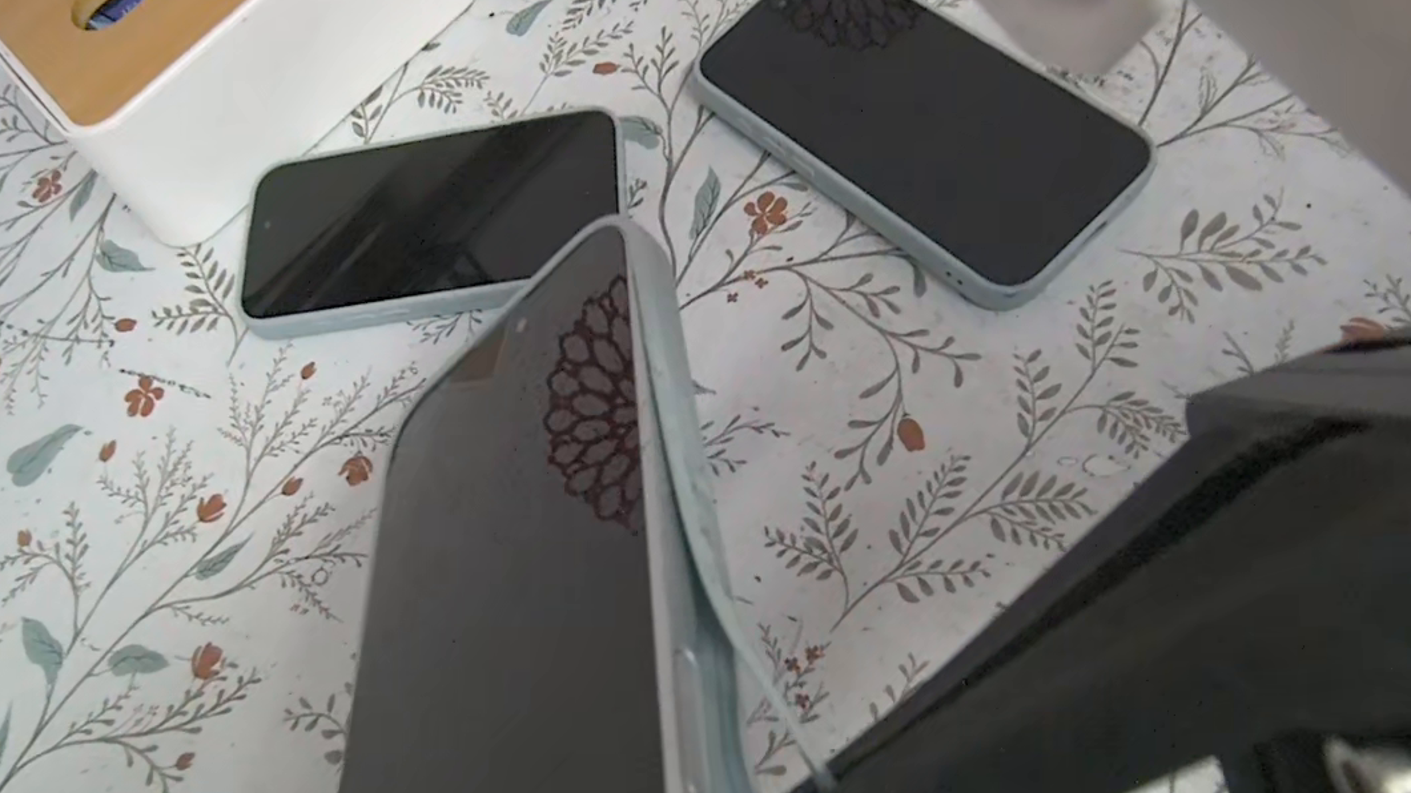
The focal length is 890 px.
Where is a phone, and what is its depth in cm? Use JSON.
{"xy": [965, 156], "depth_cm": 29.8}
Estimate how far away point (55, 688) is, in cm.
30.5
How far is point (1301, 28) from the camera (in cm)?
8.0
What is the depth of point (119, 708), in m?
0.297
